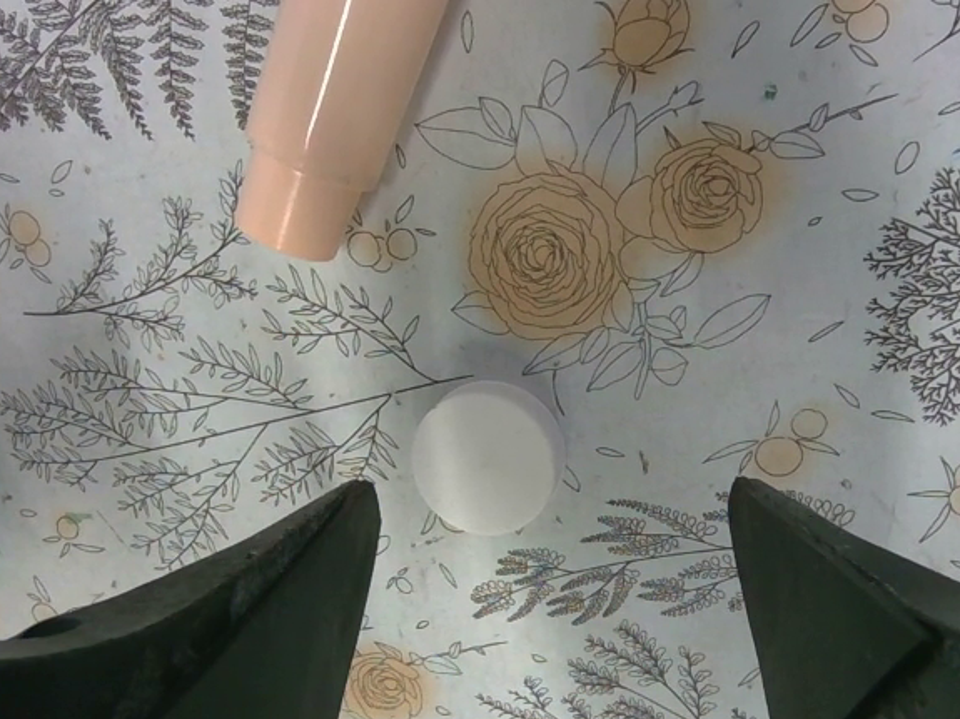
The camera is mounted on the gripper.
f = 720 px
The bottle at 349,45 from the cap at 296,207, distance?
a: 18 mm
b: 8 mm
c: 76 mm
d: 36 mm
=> d
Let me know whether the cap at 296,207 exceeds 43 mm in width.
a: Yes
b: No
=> b
